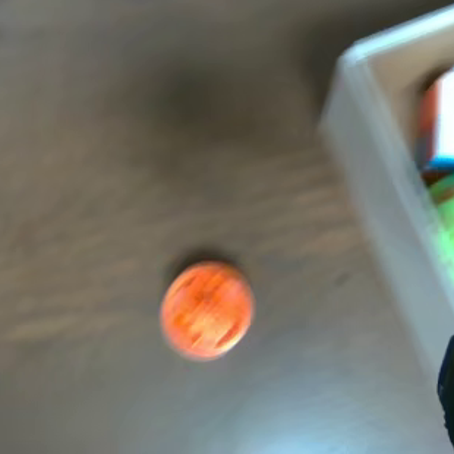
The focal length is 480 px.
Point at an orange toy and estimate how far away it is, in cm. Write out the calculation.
Position in the image: (208, 306)
Edges: (176, 278), (238, 341)
Span in pixels = sqrt((238 - 176)**2 + (341 - 278)**2) = 88 px
Actual span ~ 5.2 cm
Depth = focal length * actual span / span in pixels = 480 * 5.2 / 88 = 28.4 cm
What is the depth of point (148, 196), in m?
0.327
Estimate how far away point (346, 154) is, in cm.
28.4
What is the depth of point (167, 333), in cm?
30.6
